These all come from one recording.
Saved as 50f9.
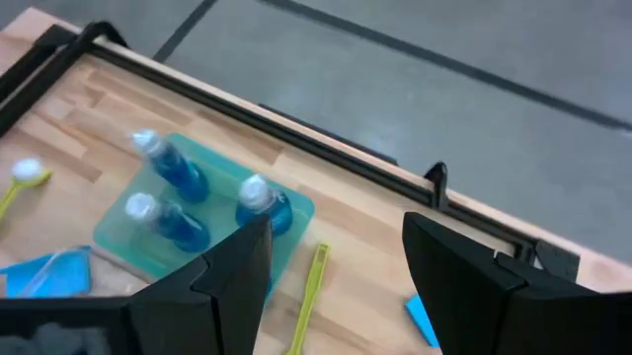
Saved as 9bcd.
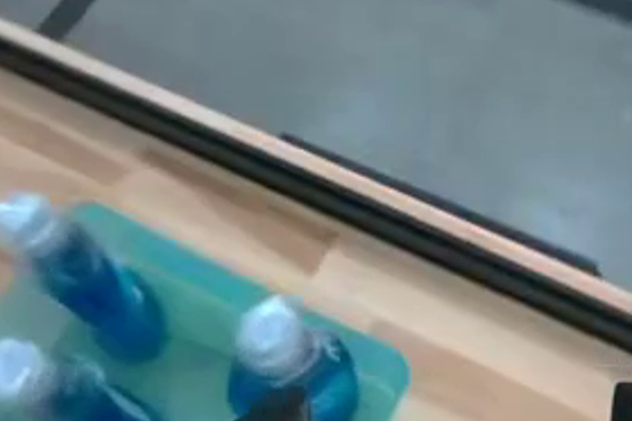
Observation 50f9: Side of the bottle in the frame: left.
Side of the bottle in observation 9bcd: left.
